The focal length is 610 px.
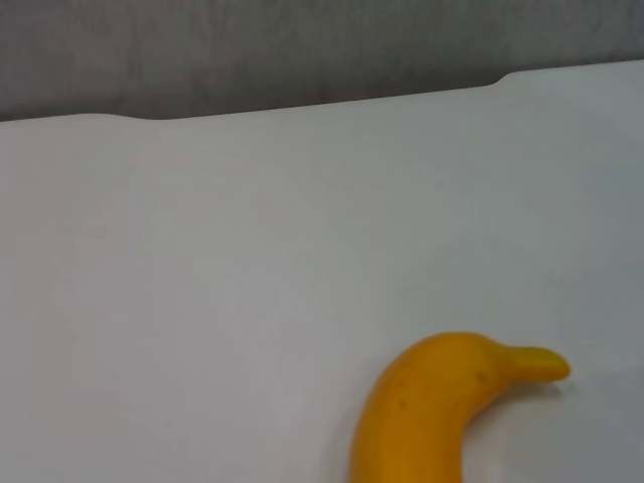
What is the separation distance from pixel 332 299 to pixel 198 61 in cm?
22.3

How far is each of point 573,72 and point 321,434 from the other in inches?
16.92

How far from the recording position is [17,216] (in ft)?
1.066

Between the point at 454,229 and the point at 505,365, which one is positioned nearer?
the point at 505,365

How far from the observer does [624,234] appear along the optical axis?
36.2 cm

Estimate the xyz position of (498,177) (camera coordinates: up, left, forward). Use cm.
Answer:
(4.3, -11.8, 39.8)

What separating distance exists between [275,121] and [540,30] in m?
0.264

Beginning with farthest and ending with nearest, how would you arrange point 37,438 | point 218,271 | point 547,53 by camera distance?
1. point 547,53
2. point 218,271
3. point 37,438

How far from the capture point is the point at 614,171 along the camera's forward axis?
0.415 meters

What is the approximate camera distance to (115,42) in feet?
1.330

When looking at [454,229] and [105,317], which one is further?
[454,229]

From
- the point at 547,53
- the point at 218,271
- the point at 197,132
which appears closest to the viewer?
the point at 218,271

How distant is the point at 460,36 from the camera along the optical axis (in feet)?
1.653

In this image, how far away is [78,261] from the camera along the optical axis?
12.02 inches

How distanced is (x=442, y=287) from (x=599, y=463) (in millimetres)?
106

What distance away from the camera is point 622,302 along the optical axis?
322 mm

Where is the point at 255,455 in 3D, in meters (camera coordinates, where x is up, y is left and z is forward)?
(-0.084, 0.024, 0.245)

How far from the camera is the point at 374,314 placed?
0.985 feet

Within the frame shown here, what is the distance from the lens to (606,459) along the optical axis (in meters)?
0.258

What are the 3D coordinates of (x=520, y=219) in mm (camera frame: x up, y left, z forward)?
(14, -122, 365)

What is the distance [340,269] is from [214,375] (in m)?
0.091

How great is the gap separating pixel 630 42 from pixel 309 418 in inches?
19.44

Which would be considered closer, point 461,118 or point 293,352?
point 293,352
